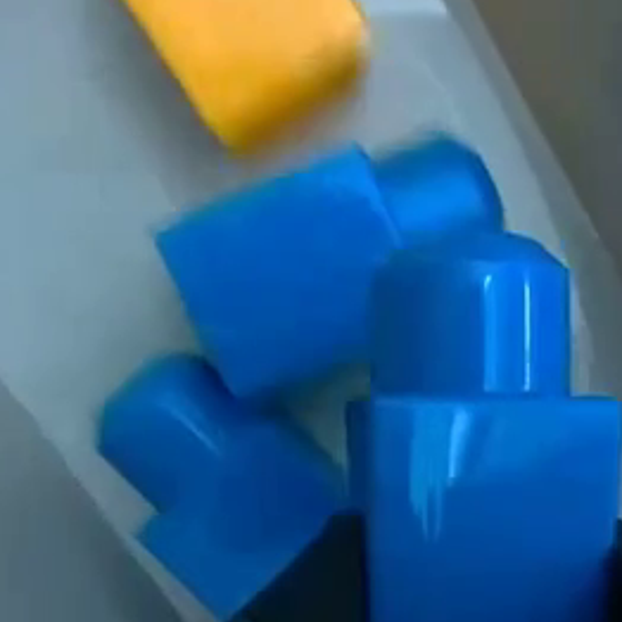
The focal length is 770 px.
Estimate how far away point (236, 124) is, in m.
0.128
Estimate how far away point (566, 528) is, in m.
0.091
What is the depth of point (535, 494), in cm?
9.0
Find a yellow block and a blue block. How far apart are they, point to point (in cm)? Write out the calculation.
Yellow block: pixel (257, 41), depth ≈ 12.2 cm
Blue block: pixel (278, 252), depth ≈ 12.2 cm
Difference in the image plane ≈ 3.4 cm
Depth difference = 12.2 - 12.2 = 0.0 cm
Distance = √(difference in the image plane² + depth difference²) = √(3.4² + 0.0²) = 3.4 cm
